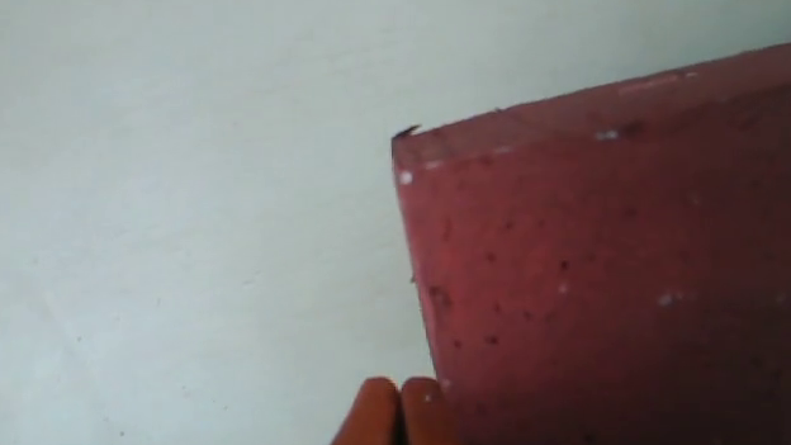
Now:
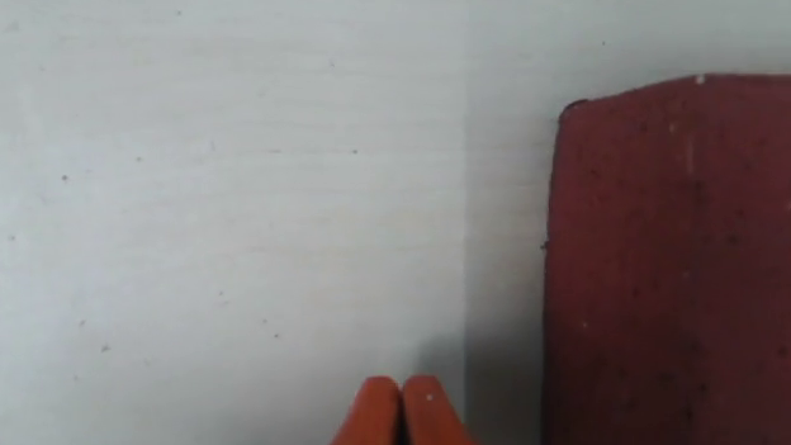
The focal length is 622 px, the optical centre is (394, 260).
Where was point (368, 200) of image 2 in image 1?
[241, 315]
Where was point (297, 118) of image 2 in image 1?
[183, 275]
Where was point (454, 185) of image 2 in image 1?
[296, 291]
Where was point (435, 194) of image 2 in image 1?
[284, 300]
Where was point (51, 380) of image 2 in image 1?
out of view
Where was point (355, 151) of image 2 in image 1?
[225, 286]
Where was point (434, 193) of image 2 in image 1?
[283, 299]
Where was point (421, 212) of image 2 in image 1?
[278, 313]
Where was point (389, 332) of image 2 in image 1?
[277, 397]
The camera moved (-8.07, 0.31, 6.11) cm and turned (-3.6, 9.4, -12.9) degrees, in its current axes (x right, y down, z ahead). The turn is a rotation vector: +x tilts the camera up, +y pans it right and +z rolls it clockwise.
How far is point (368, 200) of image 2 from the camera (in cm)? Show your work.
Same point in image 1: (241, 315)
Lens distortion: small
Without the rotation = (241, 315) rotated by (3.6, -9.4, 12.9) degrees = (124, 229)
Shift in x = 124 - 368 = -244 px
Pixels from centre = 124 - 394 = -270 px
Depth = (focal length * move right - pixels from centre * move ahead) / shift = (622 * (-8.07) - (-270) * 6.11) / (-244) = (-5019.54 - (-1649.7)) / (-244) = -3369.84 / (-244) = 13.8 cm
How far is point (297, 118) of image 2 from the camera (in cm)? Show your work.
Same point in image 1: (183, 275)
Lens distortion: small
Without the rotation = (183, 275) rotated by (3.6, -9.4, 12.9) degrees = (68, 173)
Shift in x = 68 - 297 = -229 px
Pixels from centre = 68 - 394 = -326 px
Depth = (focal length * move right - pixels from centre * move ahead) / shift = (622 * (-8.07) - (-326) * 6.11) / (-229) = (-5019.54 - (-1991.86)) / (-229) = -3027.68 / (-229) = 13.2 cm
